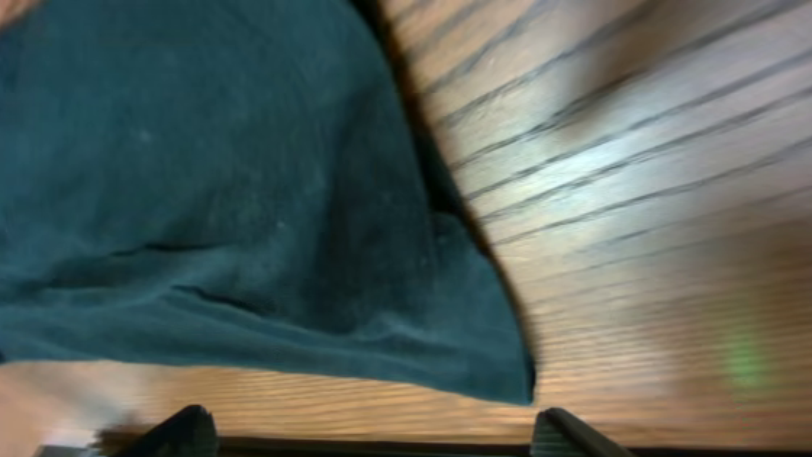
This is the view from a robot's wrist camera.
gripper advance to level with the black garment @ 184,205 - 7.8 cm.
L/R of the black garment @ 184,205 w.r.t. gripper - Left.
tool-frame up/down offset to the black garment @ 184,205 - 2.2 cm up.
